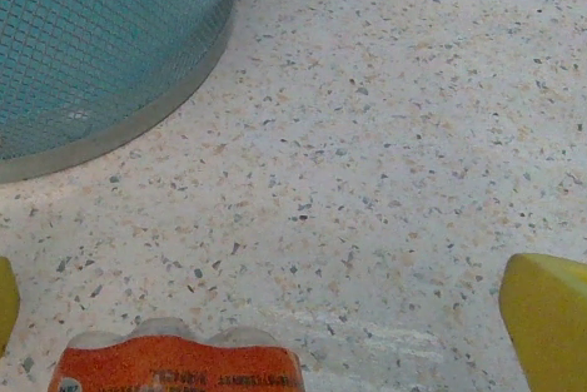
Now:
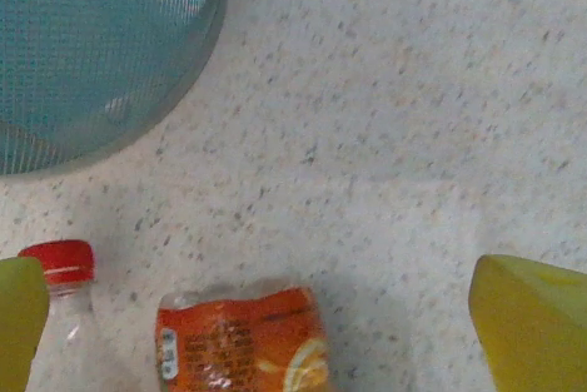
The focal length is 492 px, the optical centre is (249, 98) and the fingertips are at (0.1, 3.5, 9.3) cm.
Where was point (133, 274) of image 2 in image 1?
[37, 331]
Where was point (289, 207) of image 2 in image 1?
[268, 272]
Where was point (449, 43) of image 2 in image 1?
[474, 117]
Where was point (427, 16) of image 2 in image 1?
[449, 87]
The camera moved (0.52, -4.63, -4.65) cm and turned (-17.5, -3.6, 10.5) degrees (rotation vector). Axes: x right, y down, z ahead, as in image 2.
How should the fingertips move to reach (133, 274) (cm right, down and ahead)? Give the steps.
Match in image 1: (37, 331)
Lens distortion: small
Without the rotation = (37, 331) rotated by (17.5, 3.6, -10.5) degrees = (118, 191)
Disparity in y = 191 - 274 = -83 px
Pixels from centre = 191 - 98 = 93 px
Depth = (focal length * move down - pixels from centre * move ahead) / disparity = (492 * (-4.63) - 93 * (-4.65)) / (-83) = (-2277.96 - (-432.45)) / (-83) = -1845.51 / (-83) = 22.2 cm
Right of the camera = (x - centre x) * depth / focal length = (133 - 249) * 22.2 / 492 = -5.2 cm
Down from the camera = (y - centre y) * depth / focal length = (274 - 98) * 22.2 / 492 = 7.9 cm
From the fingertips = (right, down, depth) - fingertips = (-5.2, 7.9, 22.2) - (0.1, 3.5, 9.3) = (-5.3, 4.4, 12.9) cm
Between the fingers? no
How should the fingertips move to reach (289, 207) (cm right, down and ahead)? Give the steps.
Match in image 1: (268, 272)
Lens distortion: small
Without the rotation = (268, 272) rotated by (17.5, 3.6, -10.5) degrees = (314, 108)
Disparity in y = 108 - 207 = -99 px
Pixels from centre = 108 - 98 = 10 px
Depth = (focal length * move down - pixels from centre * move ahead) / disparity = (492 * (-4.63) - 10 * (-4.65)) / (-99) = (-2277.96 - (-46.5)) / (-99) = -2231.46 / (-99) = 22.5 cm
Right of the camera = (x - centre x) * depth / focal length = (289 - 249) * 22.5 / 492 = 1.8 cm
Down from the camera = (y - centre y) * depth / focal length = (207 - 98) * 22.5 / 492 = 5.0 cm
From the fingertips = (right, down, depth) - fingertips = (1.8, 5.0, 22.5) - (0.1, 3.5, 9.3) = (1.7, 1.5, 13.2) cm
Between the fingers? no
